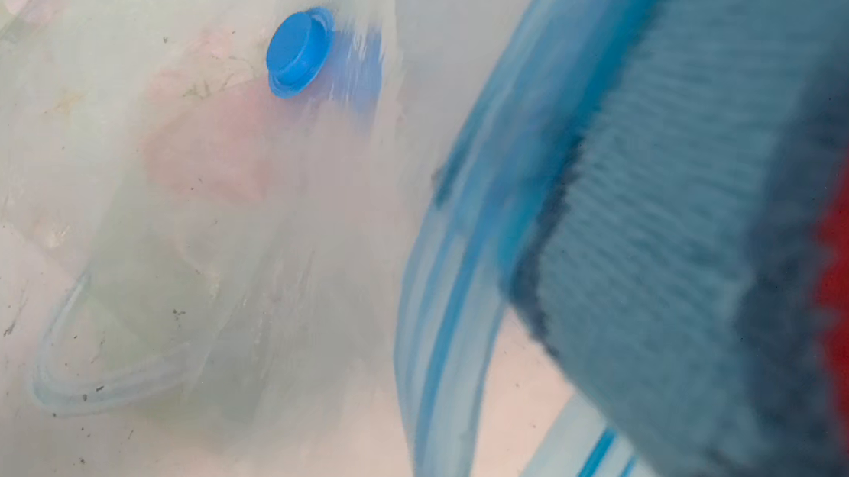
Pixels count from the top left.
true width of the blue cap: 3.2 centimetres
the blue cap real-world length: 5.3 centimetres
